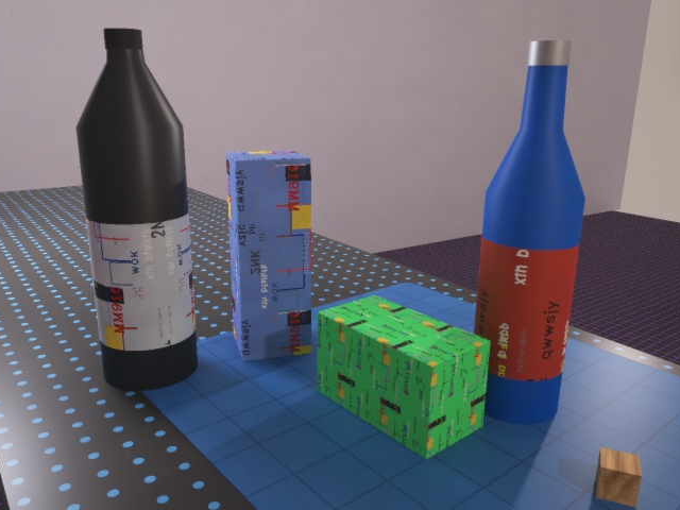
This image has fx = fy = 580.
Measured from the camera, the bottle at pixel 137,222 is 48 cm away.
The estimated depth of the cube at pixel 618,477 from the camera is 39 cm.
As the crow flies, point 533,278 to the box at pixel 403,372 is 12 cm.
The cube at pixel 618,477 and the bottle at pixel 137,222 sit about 41 cm from each other.
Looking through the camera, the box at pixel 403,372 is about 44 cm away.
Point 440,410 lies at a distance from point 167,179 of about 29 cm.
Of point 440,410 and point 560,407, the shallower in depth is point 440,410.
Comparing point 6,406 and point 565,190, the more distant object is point 6,406.
